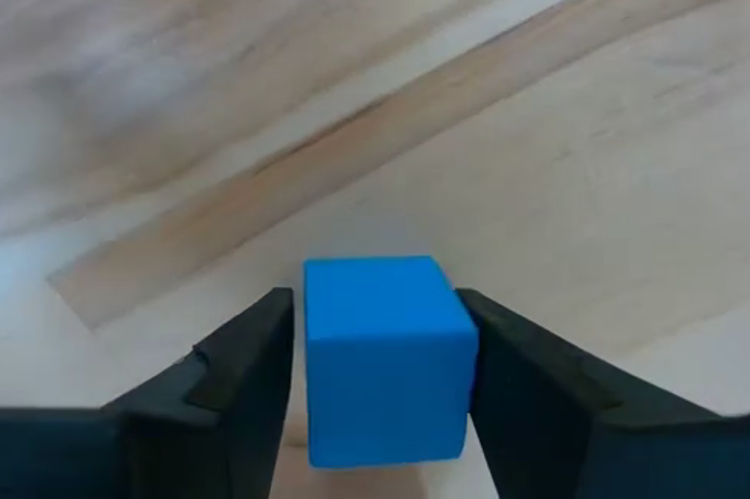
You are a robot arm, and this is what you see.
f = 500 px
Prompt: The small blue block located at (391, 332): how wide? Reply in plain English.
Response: To grasp the small blue block located at (391, 332), the gripper must open about 3.0cm.

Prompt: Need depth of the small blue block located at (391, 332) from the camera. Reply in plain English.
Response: The small blue block located at (391, 332) has a depth from the camera of 8.7cm.

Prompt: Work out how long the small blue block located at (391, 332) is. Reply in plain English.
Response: The physical length of the small blue block located at (391, 332) comes to roughly 4.2cm.

